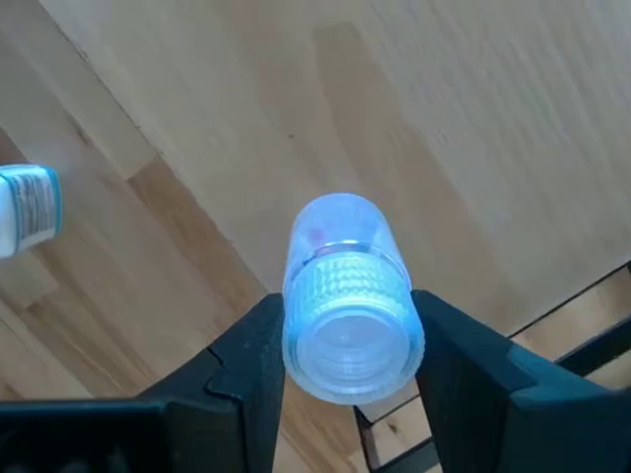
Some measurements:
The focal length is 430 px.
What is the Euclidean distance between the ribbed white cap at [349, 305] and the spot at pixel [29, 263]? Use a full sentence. The vector from the ribbed white cap at [349, 305] to the spot at pixel [29, 263] has a length of 306 millimetres.
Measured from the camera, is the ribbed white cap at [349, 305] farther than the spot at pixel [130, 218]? No.
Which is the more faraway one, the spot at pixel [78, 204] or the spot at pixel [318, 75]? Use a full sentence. In terms of distance to the camera, between the spot at pixel [78, 204] and the spot at pixel [318, 75] the larger belongs to the spot at pixel [78, 204].
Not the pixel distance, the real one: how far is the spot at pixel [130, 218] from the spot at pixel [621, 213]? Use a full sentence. Measured in 3D, the distance from the spot at pixel [130, 218] to the spot at pixel [621, 213] is 285 millimetres.
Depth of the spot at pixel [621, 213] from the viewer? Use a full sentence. The camera sees the spot at pixel [621, 213] at a depth of 167 millimetres.
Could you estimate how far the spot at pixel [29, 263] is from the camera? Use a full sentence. The spot at pixel [29, 263] has a depth from the camera of 304 millimetres.
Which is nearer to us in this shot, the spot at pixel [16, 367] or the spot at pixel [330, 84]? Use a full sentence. The nearer to the camera, of the spot at pixel [16, 367] and the spot at pixel [330, 84], is the spot at pixel [330, 84].
